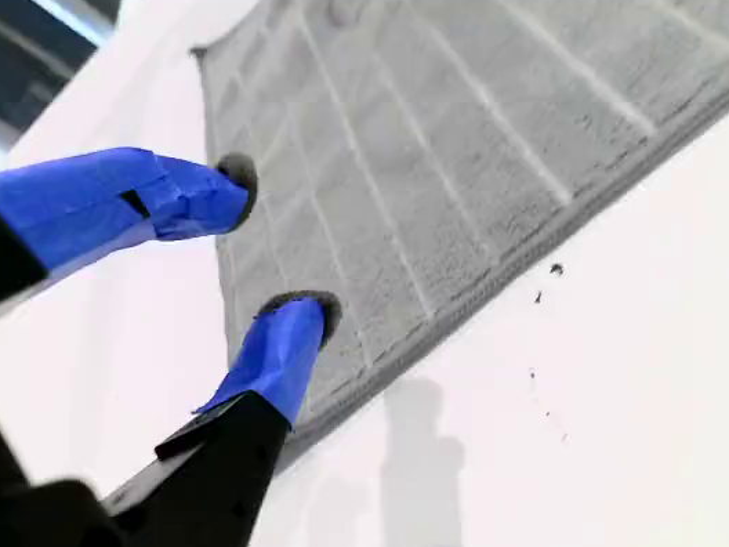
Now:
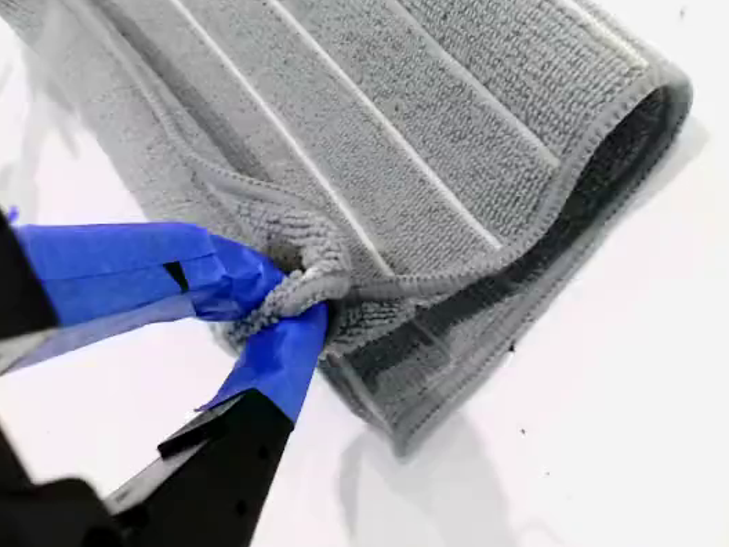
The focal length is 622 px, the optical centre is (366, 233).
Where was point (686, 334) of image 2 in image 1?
[706, 253]
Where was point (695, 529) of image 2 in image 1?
[698, 444]
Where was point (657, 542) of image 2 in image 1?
[656, 459]
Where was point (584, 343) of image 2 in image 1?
[605, 269]
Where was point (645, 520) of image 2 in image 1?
[645, 437]
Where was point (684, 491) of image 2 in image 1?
[689, 405]
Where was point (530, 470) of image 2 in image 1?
[535, 395]
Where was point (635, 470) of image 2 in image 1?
[641, 386]
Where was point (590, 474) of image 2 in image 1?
[594, 394]
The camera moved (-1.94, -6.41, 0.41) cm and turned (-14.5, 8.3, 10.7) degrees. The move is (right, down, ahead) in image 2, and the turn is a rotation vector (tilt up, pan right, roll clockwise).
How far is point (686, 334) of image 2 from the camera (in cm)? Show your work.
Same point in image 1: (706, 253)
Lens distortion: small
With the camera's turn undone = (706, 253) rotated by (14.5, -8.3, -10.7) degrees = (590, 44)
Parallax in y = 44 - 334 = -290 px
Pixels from centre = 44 - 233 = -189 px
Depth = (focal length * move down - pixels from centre * move ahead) / parallax = (622 * (-6.41) - (-189) * 0.41) / (-290) = (-3987.02 - (-77.49)) / (-290) = -3909.53 / (-290) = 13.5 cm
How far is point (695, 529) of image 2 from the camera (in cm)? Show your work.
Same point in image 1: (698, 444)
Lens distortion: small
With the camera's turn undone = (698, 444) rotated by (14.5, -8.3, -10.7) degrees = (596, 222)
Parallax in y = 222 - 529 = -307 px
Pixels from centre = 222 - 233 = -11 px
Depth = (focal length * move down - pixels from centre * move ahead) / parallax = (622 * (-6.41) - (-11) * 0.41) / (-307) = (-3987.02 - (-4.51)) / (-307) = -3982.51 / (-307) = 13.0 cm
